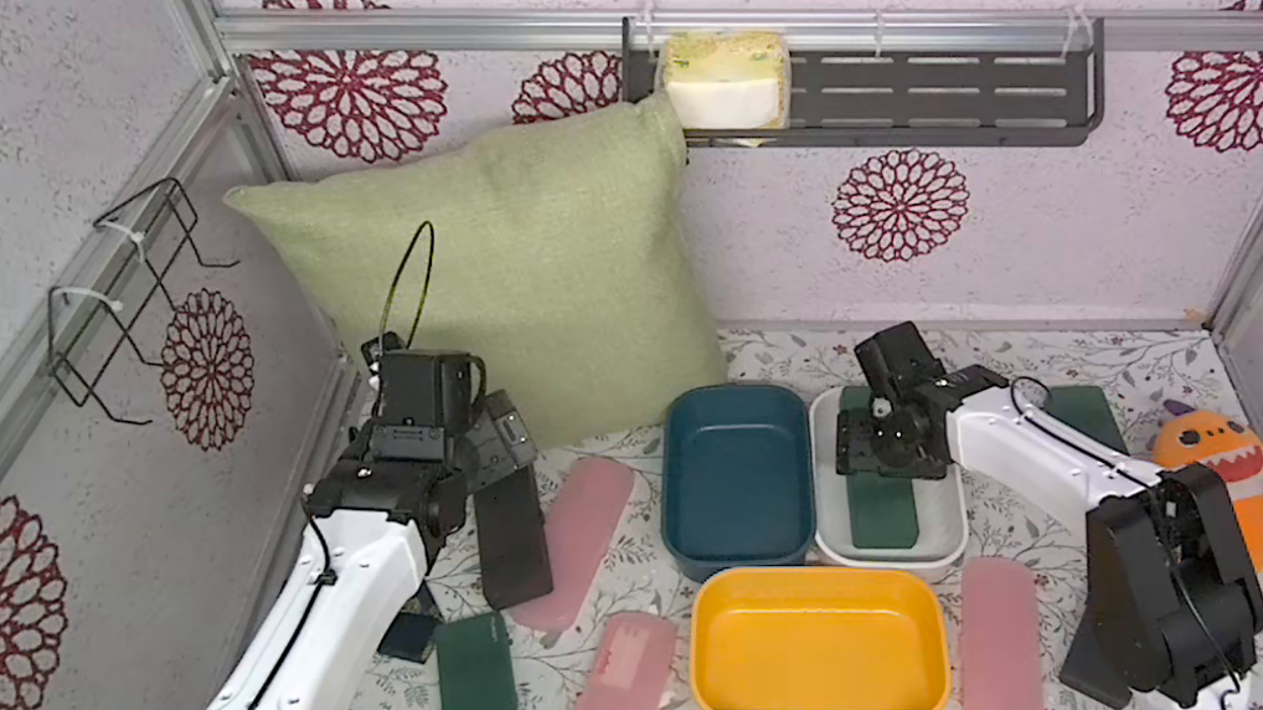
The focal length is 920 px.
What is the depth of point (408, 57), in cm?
98.7
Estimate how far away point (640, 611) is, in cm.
97.8
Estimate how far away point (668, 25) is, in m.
0.94
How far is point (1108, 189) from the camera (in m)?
1.14
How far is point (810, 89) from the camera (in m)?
0.95
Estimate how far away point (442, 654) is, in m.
0.92
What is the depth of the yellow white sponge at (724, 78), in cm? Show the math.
Edge pixels: (664, 78), (785, 78)
Real span ≈ 12.2 cm
Span in pixels = 785 − 664 = 121 px
Depth = focal length × real span / span in pixels = 920 × 12.2 / 121 = 92.8 cm
